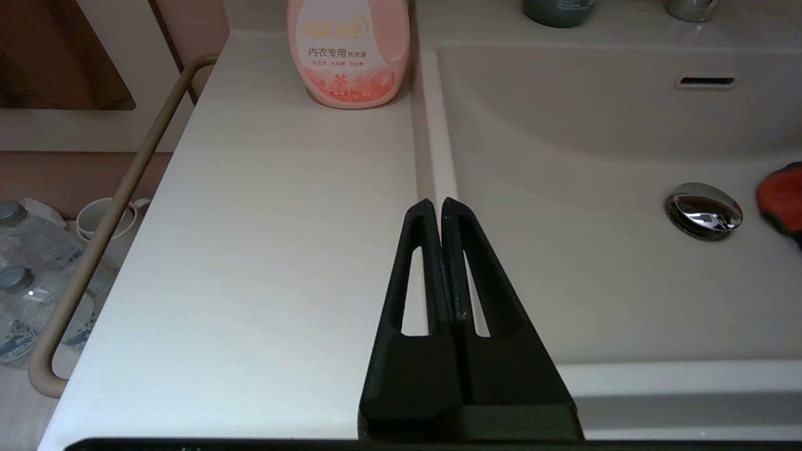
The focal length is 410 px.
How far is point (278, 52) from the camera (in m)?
0.507
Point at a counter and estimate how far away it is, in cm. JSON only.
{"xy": [251, 250], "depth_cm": 34.1}
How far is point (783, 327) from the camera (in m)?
0.351
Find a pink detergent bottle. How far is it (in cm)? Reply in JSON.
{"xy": [349, 52], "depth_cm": 39.4}
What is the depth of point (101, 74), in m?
0.568
